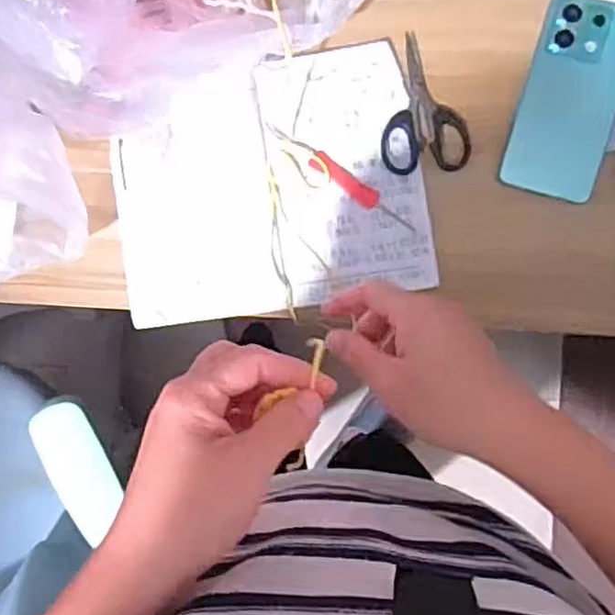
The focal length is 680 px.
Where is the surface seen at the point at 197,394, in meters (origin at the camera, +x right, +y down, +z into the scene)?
(-0.053, 0.041, 0.323)

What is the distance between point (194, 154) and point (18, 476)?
1.831ft

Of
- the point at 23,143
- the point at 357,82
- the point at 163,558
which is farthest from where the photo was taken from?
the point at 357,82

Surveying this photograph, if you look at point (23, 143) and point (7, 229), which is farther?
point (7, 229)

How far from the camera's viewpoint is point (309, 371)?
35.2cm

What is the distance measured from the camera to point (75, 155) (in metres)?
0.59

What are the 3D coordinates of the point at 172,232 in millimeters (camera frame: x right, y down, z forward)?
(-119, -66, 581)

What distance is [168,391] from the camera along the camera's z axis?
326mm

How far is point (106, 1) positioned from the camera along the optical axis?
0.41 m

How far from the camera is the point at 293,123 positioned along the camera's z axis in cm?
56.8

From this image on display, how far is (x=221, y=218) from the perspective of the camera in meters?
0.58

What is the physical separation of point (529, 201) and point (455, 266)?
0.261 ft

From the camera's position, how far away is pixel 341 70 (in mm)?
567

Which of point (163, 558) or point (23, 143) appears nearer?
point (163, 558)

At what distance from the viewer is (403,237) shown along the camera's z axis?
0.57 m

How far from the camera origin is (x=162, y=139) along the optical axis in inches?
22.51

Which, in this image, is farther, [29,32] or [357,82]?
[357,82]

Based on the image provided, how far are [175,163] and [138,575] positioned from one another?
37.2 centimetres

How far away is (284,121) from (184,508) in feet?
1.20

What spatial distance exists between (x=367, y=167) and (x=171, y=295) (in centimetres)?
19.9

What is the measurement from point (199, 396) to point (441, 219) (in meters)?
0.33

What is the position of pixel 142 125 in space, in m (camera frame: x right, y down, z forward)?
(-0.143, -0.158, 0.569)

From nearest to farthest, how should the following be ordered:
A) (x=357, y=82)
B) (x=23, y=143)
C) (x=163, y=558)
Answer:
1. (x=163, y=558)
2. (x=23, y=143)
3. (x=357, y=82)
